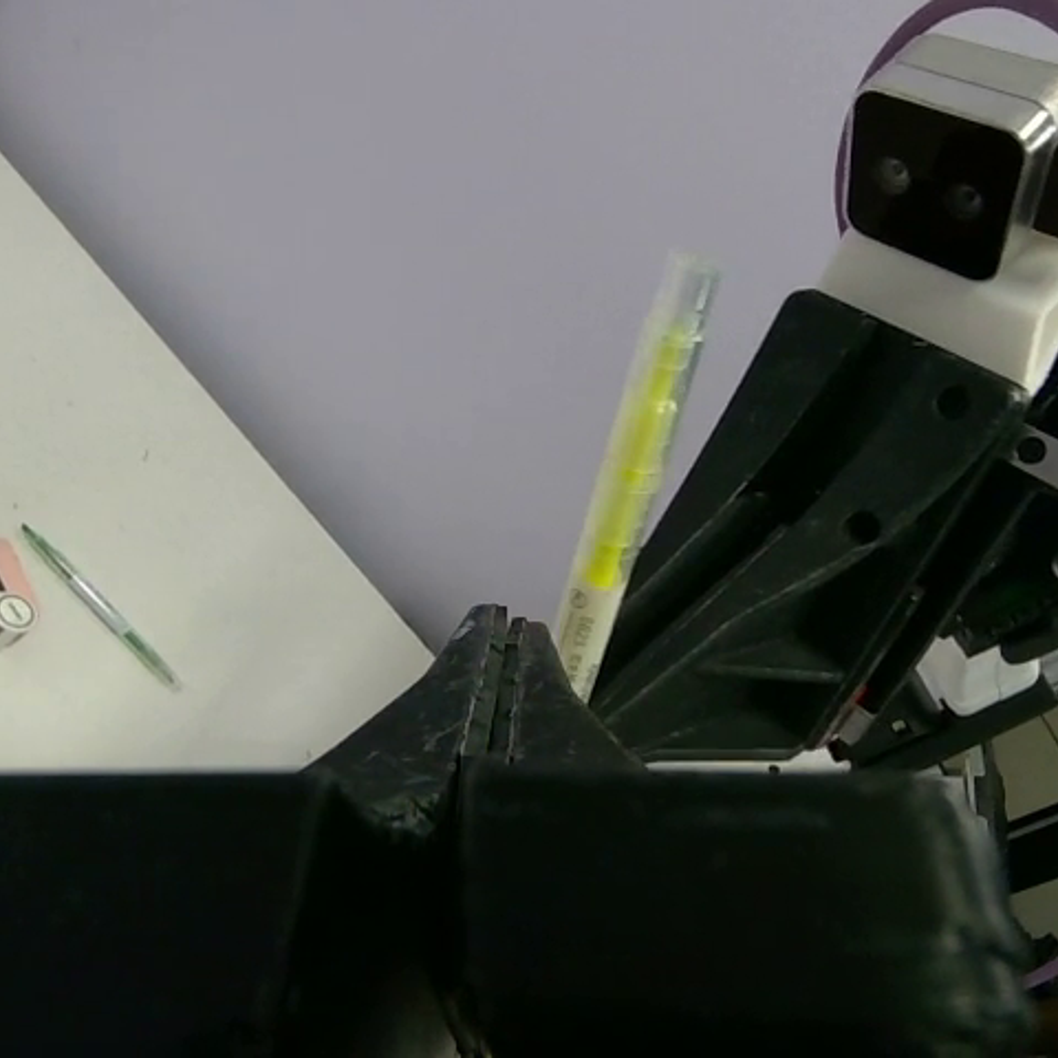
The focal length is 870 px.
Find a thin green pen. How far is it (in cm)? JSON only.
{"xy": [84, 589], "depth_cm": 55.9}
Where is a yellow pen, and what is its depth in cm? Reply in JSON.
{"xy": [671, 340], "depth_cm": 12.7}
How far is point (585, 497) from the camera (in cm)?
80.5
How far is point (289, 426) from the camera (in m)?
0.82
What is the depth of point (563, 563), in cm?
83.5
